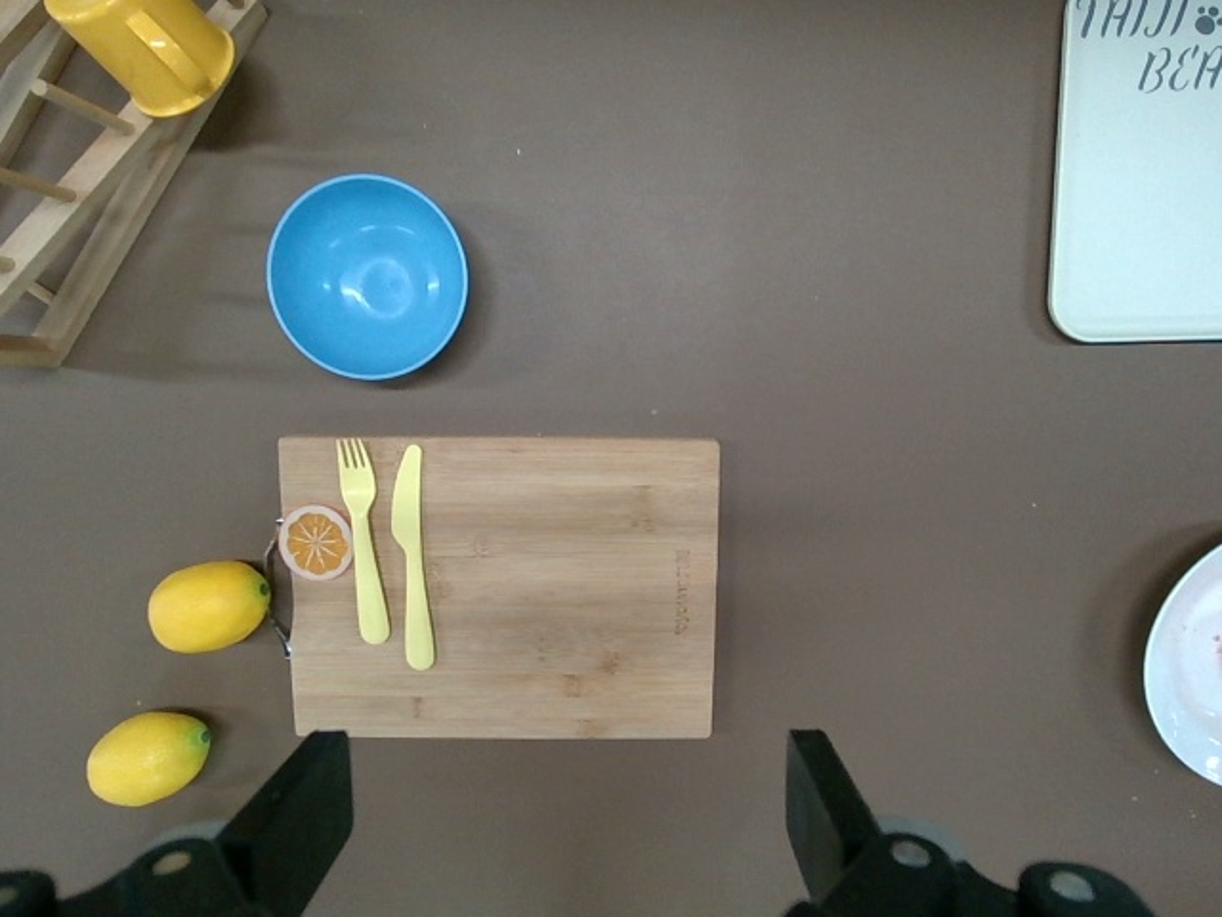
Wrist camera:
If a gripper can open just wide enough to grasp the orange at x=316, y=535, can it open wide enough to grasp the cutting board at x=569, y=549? no
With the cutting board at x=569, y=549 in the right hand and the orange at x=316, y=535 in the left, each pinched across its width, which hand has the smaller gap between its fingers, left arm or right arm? left arm
